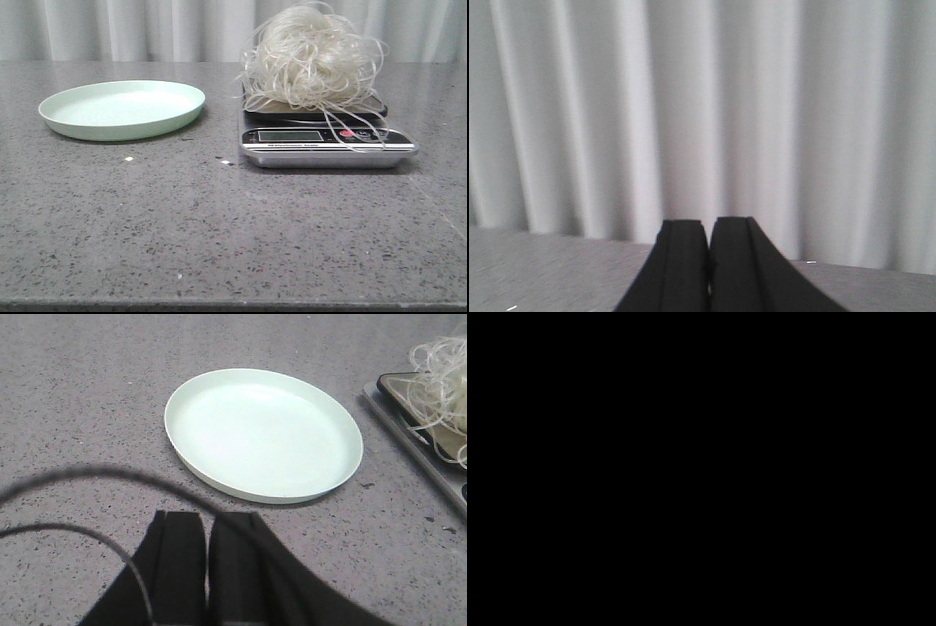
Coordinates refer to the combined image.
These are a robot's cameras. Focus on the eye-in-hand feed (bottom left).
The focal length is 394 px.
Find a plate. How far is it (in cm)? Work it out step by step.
Pixel: (264, 432)
Edges: (164, 416), (361, 456)
Apparent span = √((361 − 164)² + (456 − 416)²) = 201 px
True span ≈ 17.8 cm
Distance from the camera = focal length × true span ÷ apparent span = 394 × 17.8 ÷ 201 = 34.9 cm
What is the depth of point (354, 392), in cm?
46.2
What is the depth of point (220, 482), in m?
0.305
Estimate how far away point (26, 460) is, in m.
0.328
